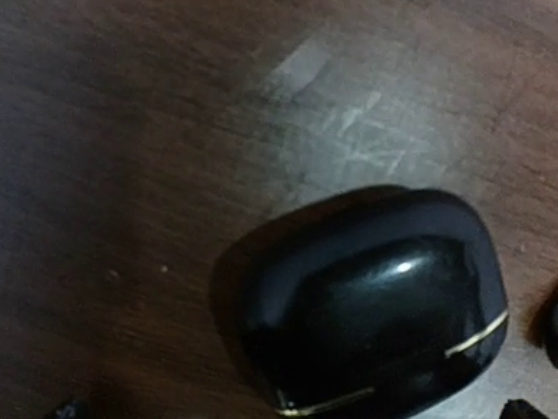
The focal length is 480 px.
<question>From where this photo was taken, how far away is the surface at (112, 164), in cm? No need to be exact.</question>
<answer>9 cm</answer>
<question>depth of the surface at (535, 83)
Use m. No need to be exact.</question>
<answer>0.10 m</answer>
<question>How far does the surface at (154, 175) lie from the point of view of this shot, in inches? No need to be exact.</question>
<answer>4 in</answer>
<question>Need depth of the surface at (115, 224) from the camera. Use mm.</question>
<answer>96 mm</answer>
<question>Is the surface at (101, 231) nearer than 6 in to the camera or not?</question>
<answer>Yes</answer>
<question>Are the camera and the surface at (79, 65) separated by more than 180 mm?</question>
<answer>No</answer>
